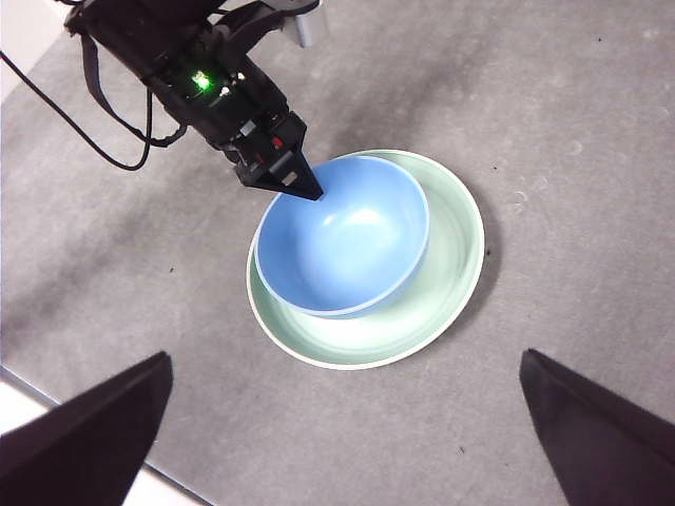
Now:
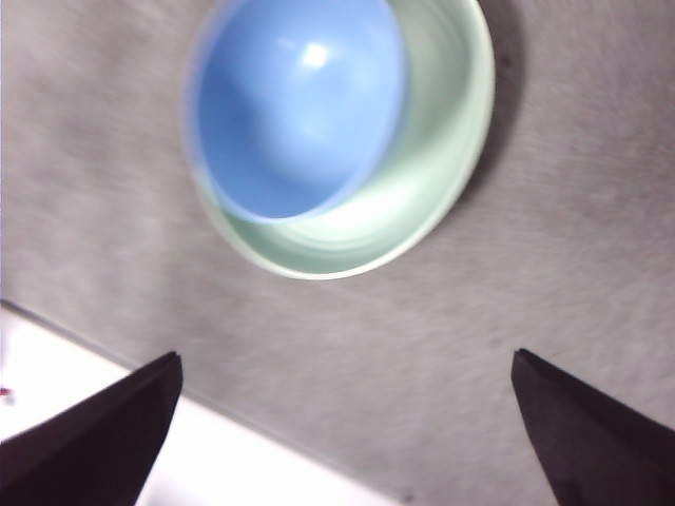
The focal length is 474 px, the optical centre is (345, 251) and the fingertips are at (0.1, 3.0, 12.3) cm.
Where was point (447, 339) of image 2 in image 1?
[422, 443]
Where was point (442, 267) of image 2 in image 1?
[426, 383]
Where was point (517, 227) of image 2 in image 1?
[487, 362]
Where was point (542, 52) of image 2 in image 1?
[513, 253]
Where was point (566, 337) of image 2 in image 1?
[517, 452]
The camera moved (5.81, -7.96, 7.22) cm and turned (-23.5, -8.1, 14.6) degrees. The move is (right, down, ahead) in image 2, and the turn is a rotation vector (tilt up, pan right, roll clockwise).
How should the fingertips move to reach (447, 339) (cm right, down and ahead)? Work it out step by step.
In image 1: (422, 443)
Lens distortion: small
Without the rotation = (422, 443) rotated by (23.5, 8.1, -14.6) degrees = (506, 211)
Shift in y = 211 - 339 = -128 px
Pixels from centre = 211 - 251 = -40 px
Depth = (focal length × move down - pixels from centre × move ahead) / shift = (474 × (-7.96) - (-40) × 7.22) / (-128) = (-3773.04 - (-288.8)) / (-128) = -3484.24 / (-128) = 27.2 cm
Right of the camera = (x - centre x) × depth / focal length = (447 - 345) × 27.2 / 474 = 5.9 cm
Down from the camera = (y - centre y) × depth / focal length = (339 - 251) × 27.2 / 474 = 5.0 cm
From the fingertips = (right, down, depth) - fingertips = (5.9, 5.0, 27.2) - (0.1, 3.0, 12.3) = (5.8, 2.0, 14.9) cm
Between the fingers? no
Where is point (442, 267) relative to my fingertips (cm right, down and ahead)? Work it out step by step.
In image 1: (426, 383)
Lens distortion: small
Without the rotation = (426, 383) rotated by (23.5, 8.1, -14.6) degrees = (502, 154)
Shift in y = 154 - 267 = -113 px
Pixels from centre = 154 - 251 = -97 px
Depth = (focal length × move down - pixels from centre × move ahead) / shift = (474 × (-7.96) - (-97) × 7.22) / (-113) = (-3773.04 - (-700.34)) / (-113) = -3072.7 / (-113) = 27.2 cm
Right of the camera = (x - centre x) × depth / focal length = (442 - 345) × 27.2 / 474 = 5.6 cm
Down from the camera = (y - centre y) × depth / focal length = (267 - 251) × 27.2 / 474 = 0.9 cm
From the fingertips = (right, down, depth) - fingertips = (5.6, 0.9, 27.2) - (0.1, 3.0, 12.3) = (5.5, -2.1, 14.9) cm
Between the fingers? no
